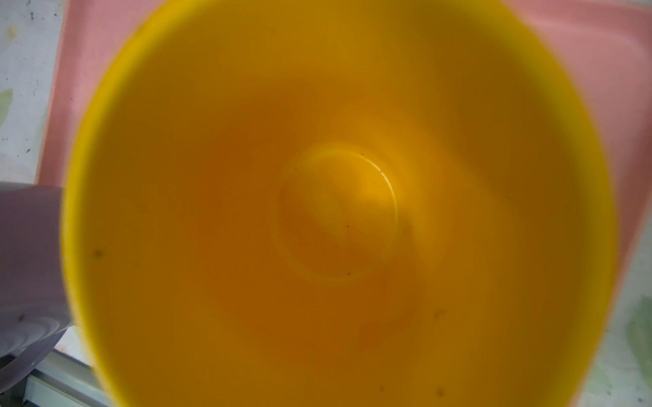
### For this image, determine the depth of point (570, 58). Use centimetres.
12.7 cm

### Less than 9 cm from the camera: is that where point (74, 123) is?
no

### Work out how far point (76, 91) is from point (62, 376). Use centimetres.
22.4 cm

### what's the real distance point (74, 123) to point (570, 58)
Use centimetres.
33.7 cm

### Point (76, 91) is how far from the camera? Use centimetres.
17.9 cm

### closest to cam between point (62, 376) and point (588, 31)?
point (588, 31)

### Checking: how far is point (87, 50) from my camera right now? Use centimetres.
17.6 cm

